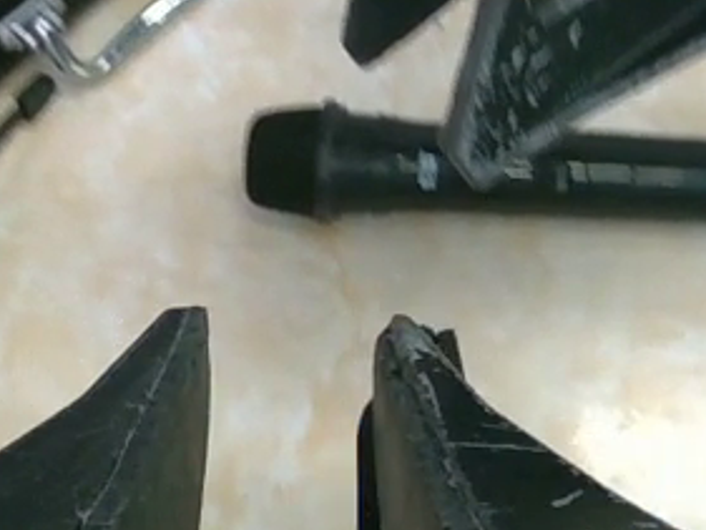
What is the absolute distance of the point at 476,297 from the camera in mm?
434

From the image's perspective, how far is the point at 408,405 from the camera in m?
0.110

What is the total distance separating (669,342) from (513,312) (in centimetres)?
5.9

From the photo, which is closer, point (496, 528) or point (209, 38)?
point (496, 528)

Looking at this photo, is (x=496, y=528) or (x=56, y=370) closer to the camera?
(x=496, y=528)

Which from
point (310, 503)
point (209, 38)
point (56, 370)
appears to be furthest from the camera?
point (209, 38)

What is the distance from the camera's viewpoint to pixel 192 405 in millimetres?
132

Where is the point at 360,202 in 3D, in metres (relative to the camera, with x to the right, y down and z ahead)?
(0.002, -0.025, 0.426)

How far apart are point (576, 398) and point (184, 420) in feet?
1.013

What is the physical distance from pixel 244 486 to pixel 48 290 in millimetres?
120

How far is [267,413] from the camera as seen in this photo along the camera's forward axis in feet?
1.378

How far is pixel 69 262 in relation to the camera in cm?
45.4

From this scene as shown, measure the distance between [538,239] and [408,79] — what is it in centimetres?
9.6

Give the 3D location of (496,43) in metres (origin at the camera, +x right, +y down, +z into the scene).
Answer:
(0.028, -0.044, 0.216)

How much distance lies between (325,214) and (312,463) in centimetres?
9.6

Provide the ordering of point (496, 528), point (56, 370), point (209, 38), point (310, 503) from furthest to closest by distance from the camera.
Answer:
point (209, 38) > point (56, 370) > point (310, 503) > point (496, 528)

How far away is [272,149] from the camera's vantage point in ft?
1.398

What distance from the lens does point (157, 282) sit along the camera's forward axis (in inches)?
17.61

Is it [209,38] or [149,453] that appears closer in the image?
[149,453]

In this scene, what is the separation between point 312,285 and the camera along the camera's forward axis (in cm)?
44.2

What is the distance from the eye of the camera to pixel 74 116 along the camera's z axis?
488 millimetres

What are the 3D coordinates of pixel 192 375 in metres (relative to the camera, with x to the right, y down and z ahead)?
(-0.019, 0.013, 0.128)

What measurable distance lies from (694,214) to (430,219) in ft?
0.335
